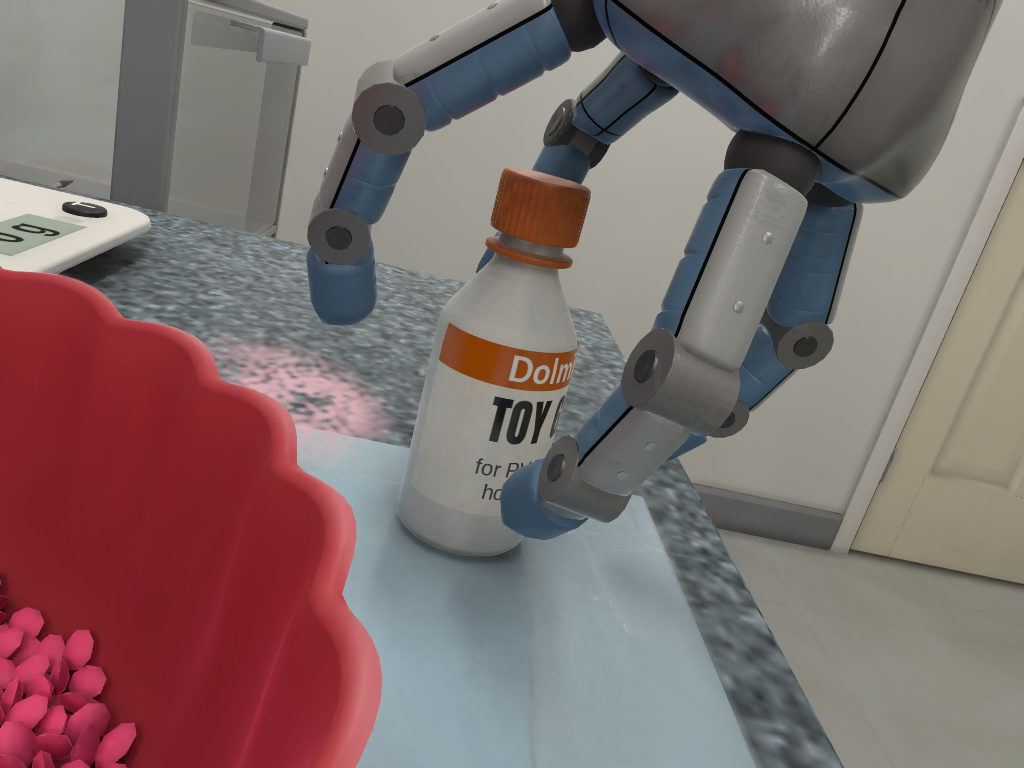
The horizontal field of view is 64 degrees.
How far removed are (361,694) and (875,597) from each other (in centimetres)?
203.9

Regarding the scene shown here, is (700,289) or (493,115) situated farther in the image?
(493,115)

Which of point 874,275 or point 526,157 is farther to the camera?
point 874,275

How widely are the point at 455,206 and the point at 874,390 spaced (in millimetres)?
1058

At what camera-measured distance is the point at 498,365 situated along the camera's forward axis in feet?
0.626

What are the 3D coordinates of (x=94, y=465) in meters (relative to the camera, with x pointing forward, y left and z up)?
(0.141, 0.072, -0.014)

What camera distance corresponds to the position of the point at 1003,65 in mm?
1661

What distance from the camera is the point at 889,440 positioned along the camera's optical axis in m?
1.935

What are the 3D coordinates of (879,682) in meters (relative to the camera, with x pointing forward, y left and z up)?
(1.551, -0.700, -0.568)

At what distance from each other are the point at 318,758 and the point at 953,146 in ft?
6.475

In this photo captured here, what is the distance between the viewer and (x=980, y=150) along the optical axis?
1719 millimetres

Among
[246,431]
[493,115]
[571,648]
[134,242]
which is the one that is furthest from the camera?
[493,115]

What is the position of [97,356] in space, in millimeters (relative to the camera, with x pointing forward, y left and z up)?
(138, 70, 5)

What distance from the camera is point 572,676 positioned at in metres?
0.178

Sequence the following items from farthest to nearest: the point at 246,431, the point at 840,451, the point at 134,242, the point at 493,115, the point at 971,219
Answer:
the point at 840,451
the point at 971,219
the point at 493,115
the point at 134,242
the point at 246,431

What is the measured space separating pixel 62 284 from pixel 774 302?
0.513 feet

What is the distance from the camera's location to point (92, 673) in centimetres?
13.1

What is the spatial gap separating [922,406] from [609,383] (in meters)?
1.802

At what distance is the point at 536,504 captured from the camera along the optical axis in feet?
0.524

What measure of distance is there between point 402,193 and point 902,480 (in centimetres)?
137.5

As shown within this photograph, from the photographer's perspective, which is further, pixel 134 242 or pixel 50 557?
pixel 134 242

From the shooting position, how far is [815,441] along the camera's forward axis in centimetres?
194.3

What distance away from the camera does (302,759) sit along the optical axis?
0.072 metres
